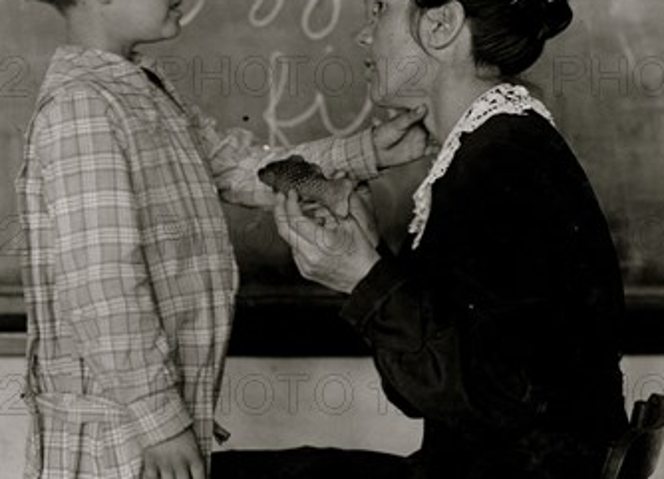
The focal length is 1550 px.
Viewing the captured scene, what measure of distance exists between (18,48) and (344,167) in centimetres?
116

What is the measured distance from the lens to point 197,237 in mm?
2687

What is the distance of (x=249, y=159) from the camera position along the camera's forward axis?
3160mm

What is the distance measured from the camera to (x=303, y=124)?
12.9 feet

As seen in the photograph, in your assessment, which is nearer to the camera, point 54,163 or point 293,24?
point 54,163

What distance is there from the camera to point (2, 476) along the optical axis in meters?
3.96

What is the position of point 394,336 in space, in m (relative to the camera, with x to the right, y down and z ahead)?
(0.09, 0.14, 2.19)

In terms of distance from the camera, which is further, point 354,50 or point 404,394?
point 354,50

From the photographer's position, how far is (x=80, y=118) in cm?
254

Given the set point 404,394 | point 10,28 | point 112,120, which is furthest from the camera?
point 10,28

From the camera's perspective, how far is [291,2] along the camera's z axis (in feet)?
12.9

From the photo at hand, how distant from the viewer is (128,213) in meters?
2.48

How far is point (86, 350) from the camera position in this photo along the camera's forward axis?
2461mm

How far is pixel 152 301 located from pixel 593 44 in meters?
1.82

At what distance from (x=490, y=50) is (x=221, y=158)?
76 centimetres

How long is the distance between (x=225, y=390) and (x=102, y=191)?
1527mm

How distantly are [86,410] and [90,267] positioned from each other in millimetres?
246

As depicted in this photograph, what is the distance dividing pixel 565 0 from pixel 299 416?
165 cm

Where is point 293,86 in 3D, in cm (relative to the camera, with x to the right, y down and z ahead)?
(-10, -39, 393)

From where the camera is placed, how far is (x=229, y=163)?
3149mm

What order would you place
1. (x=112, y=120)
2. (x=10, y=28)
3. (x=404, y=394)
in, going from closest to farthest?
(x=404, y=394) < (x=112, y=120) < (x=10, y=28)

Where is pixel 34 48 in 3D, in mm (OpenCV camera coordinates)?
(-751, -482, 3916)

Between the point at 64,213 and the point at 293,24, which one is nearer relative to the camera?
the point at 64,213
